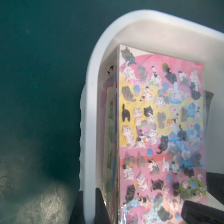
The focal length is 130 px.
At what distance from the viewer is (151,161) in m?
0.10

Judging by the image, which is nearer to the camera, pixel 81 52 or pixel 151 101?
pixel 151 101

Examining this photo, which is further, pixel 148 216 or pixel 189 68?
pixel 189 68

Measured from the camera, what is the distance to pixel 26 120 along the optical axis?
4.05 inches

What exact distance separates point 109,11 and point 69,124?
0.13 metres

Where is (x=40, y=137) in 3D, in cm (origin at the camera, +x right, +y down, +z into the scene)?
(-6.7, 2.3, 10.8)

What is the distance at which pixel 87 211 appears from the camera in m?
0.06

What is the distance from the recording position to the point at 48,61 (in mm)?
115

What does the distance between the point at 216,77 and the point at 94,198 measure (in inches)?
6.06

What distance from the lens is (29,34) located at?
0.11 meters

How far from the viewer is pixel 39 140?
0.11m

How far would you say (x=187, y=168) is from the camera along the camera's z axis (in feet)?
0.39

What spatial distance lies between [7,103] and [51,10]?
96 millimetres

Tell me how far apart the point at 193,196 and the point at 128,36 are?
0.13 meters

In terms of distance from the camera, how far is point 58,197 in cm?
11.3

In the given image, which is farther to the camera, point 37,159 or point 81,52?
point 81,52

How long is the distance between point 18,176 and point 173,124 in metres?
0.14

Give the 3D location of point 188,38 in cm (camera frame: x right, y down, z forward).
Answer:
(5.7, -5.3, 11.2)

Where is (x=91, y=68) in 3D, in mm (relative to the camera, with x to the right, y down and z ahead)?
(-12, -23, 72)

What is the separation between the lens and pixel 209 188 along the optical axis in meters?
0.12

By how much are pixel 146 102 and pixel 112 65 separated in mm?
37
